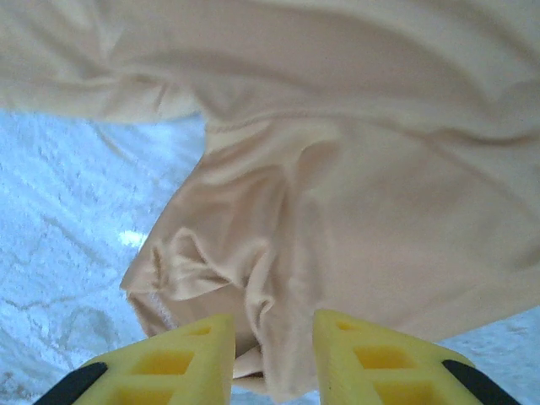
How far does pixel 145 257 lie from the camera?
0.566 feet

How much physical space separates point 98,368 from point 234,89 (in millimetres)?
121

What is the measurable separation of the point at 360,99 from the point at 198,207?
9.1 cm

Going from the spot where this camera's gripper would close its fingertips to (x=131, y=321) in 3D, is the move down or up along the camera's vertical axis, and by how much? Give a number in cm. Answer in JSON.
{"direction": "down", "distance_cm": 3.1}

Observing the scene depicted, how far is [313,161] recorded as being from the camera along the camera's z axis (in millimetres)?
152

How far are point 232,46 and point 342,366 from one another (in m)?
0.135

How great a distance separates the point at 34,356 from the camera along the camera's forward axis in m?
0.196

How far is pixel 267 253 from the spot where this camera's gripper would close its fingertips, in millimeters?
72

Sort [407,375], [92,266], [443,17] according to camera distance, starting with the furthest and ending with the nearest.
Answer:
[92,266] > [443,17] > [407,375]

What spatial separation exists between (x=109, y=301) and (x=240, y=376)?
8.3cm

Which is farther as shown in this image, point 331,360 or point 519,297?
point 519,297

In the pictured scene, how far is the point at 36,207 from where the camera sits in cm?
17.5

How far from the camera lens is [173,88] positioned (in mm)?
153

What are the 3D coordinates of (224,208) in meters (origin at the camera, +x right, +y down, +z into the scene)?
(-0.023, 0.003, 0.162)

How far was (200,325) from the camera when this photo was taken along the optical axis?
8.3cm

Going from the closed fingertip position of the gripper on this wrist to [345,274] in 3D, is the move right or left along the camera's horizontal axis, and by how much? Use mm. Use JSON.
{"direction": "right", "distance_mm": 35}

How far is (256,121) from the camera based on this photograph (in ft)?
0.495

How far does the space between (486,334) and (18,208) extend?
0.250m

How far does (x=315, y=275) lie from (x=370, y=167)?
5.9 cm

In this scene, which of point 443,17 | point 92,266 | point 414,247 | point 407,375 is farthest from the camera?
point 92,266

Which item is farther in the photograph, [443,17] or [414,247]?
[414,247]

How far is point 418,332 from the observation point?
16.3 centimetres

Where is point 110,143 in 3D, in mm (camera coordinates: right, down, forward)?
(-80, -30, 163)

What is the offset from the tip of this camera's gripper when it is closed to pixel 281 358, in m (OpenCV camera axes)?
(0.004, 0.047, 0.082)

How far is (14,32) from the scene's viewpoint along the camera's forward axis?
0.510ft

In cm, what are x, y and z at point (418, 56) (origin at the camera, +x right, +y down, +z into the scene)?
(6.2, -6.2, 13.8)
